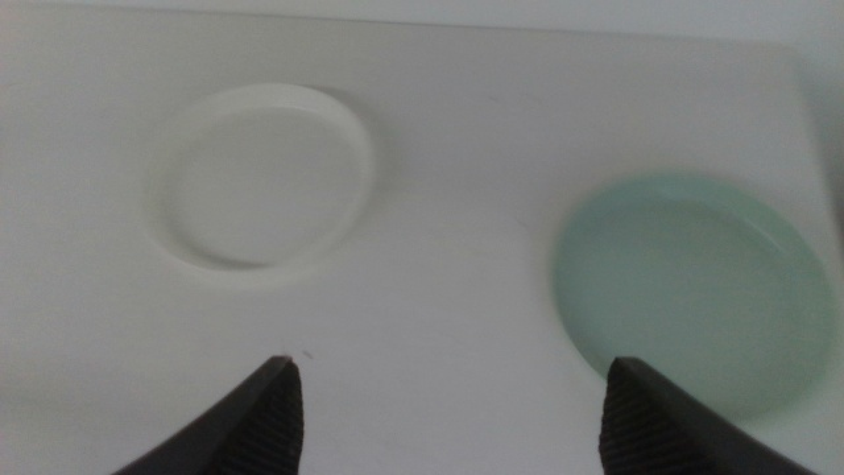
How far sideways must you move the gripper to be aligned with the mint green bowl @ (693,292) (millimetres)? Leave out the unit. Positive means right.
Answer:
181
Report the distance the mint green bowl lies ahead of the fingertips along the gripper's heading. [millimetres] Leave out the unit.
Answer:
279
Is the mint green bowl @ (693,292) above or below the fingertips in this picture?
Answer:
above
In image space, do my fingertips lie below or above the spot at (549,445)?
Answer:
above
